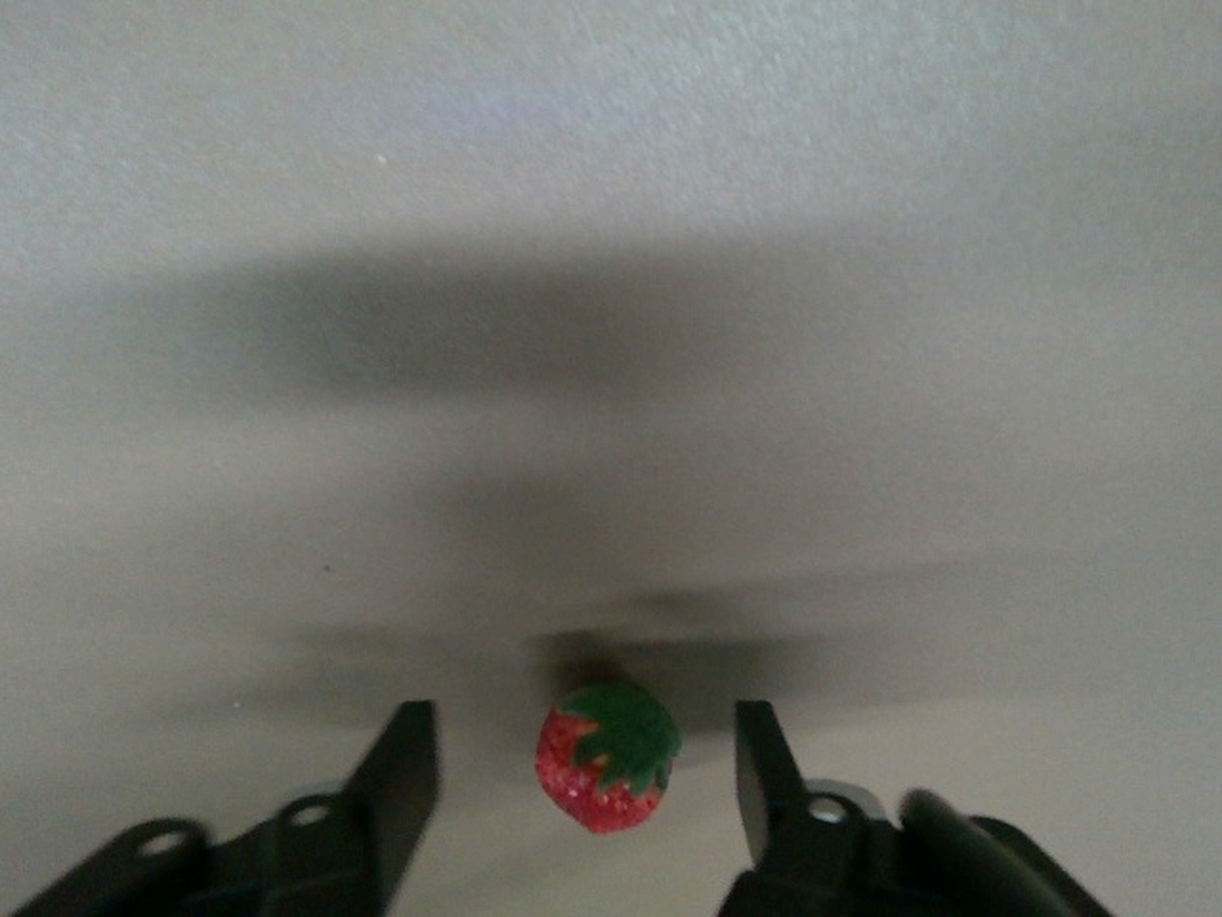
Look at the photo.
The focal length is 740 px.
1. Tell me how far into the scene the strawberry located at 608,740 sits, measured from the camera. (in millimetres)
160
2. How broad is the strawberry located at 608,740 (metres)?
0.031
